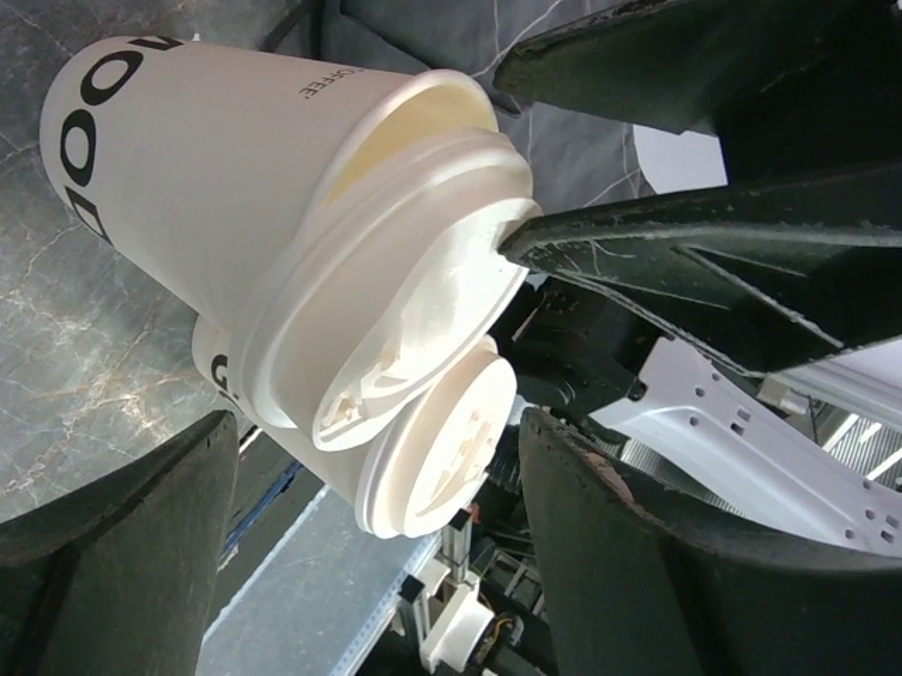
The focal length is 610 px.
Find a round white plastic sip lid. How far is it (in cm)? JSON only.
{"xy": [429, 458], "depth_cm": 20.6}
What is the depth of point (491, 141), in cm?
13.1
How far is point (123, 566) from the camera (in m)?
0.082
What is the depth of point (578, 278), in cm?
14.8
